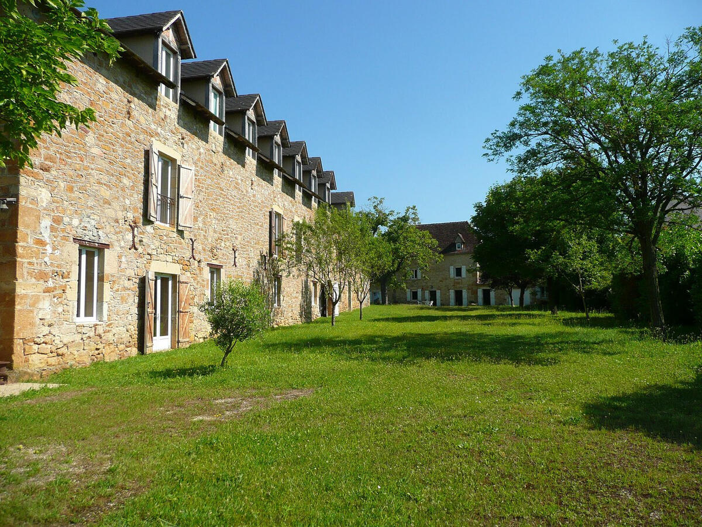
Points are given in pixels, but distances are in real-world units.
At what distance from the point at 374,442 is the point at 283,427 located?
121 centimetres

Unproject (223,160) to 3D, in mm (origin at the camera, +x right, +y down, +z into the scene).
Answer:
(-4156, -3357, 15539)

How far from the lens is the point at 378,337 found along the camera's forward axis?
15.4m

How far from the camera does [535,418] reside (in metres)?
5.87

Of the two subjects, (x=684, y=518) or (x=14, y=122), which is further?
(x=14, y=122)

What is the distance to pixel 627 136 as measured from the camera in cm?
1250

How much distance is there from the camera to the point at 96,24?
17.7 ft

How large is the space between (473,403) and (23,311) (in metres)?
7.43

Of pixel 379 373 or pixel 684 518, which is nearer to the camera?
pixel 684 518

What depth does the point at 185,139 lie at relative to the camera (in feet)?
43.5

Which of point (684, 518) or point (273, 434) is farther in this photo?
point (273, 434)

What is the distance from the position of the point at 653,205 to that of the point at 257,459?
12673mm

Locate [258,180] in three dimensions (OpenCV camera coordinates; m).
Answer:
(-3.58, -3.22, 18.44)

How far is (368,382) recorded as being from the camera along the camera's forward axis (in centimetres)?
823

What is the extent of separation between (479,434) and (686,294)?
14.5 m

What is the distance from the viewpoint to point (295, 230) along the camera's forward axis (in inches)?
829

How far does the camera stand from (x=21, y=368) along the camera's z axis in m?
7.99

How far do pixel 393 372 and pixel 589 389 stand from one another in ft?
11.2

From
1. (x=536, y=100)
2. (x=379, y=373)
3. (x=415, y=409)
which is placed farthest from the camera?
(x=536, y=100)

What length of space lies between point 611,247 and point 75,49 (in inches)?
650

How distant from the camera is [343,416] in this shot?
20.0 ft

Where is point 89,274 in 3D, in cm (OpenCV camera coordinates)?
(-539, 24, 987)

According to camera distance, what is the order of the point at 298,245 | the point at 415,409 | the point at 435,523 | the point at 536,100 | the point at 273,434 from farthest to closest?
the point at 298,245
the point at 536,100
the point at 415,409
the point at 273,434
the point at 435,523
